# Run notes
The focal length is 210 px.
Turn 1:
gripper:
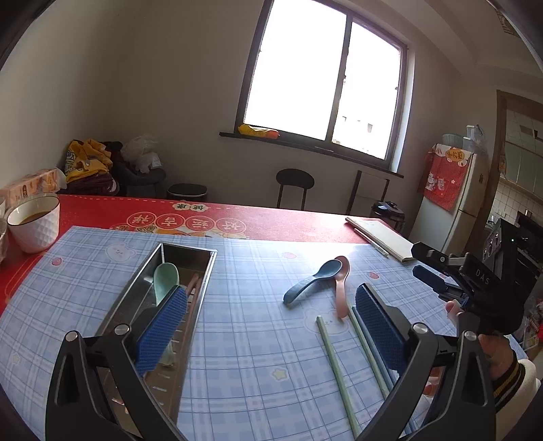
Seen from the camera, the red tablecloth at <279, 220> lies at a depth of 22 in.
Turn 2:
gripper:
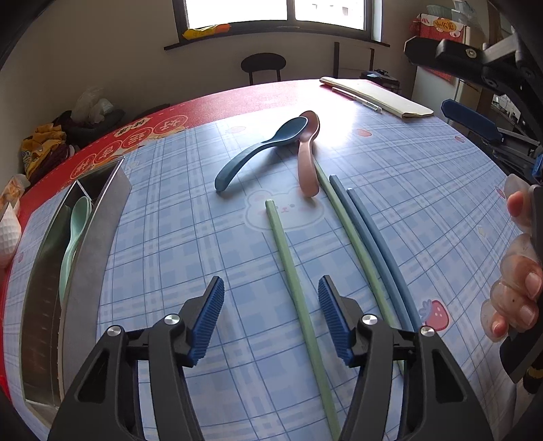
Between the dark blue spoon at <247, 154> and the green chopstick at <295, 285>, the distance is 5 in.
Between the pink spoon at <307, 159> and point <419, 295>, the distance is 6 in.
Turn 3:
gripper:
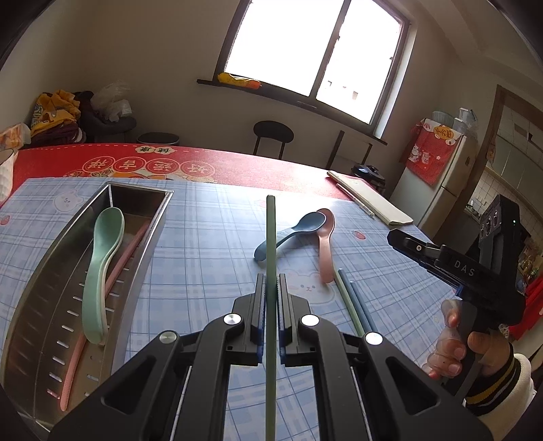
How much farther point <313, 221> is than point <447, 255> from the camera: 8 in.
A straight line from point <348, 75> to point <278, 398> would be 72 in long.
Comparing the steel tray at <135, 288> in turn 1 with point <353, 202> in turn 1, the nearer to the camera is the steel tray at <135, 288> in turn 1.
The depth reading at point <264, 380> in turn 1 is 7 in.
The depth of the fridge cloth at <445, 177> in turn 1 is 51 in.
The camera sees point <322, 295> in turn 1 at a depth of 12 in.
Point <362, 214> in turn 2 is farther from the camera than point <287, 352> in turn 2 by 2 in.
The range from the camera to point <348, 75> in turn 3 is 49 in.
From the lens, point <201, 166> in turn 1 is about 47 in away.
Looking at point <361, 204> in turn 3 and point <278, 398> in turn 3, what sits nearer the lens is point <278, 398> in turn 3.
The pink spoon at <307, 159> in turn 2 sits 7 in from the camera.
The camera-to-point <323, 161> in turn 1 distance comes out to 54 in.
